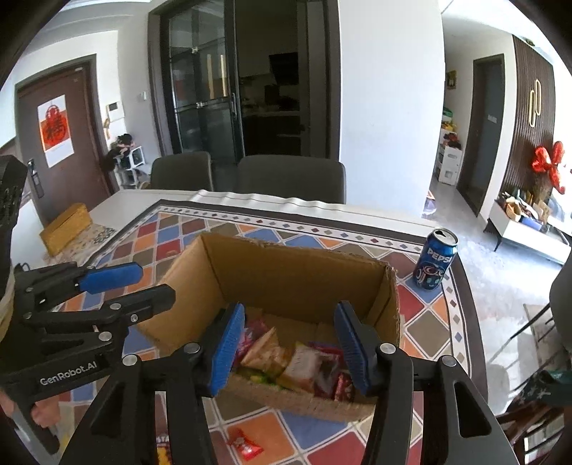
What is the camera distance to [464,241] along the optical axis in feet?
5.276

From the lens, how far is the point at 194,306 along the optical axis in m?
0.265

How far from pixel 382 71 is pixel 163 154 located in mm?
1827

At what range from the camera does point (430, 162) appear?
1050mm

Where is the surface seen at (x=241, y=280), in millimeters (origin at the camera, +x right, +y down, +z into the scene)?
(-65, 48, 296)

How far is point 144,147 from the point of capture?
1630 mm

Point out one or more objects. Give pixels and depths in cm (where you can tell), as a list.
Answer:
- open cardboard box (300, 275): 25.5 cm
- yellow packet (164, 451)
- blue Pepsi can (434, 265): 31.9 cm
- small red candy (245, 445)

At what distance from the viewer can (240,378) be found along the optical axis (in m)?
0.129

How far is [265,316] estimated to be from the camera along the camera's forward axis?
1.078 feet

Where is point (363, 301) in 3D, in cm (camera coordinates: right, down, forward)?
(9.0, 6.6, 25.1)

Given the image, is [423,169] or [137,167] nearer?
[423,169]

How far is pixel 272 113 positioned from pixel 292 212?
2.997m

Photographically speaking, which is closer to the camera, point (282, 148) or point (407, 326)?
point (407, 326)

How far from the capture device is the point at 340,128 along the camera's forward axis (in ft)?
3.664

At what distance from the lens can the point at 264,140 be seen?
3.196 metres

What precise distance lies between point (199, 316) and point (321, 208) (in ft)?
1.455

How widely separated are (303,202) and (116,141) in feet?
7.126

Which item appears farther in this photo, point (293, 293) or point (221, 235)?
point (293, 293)
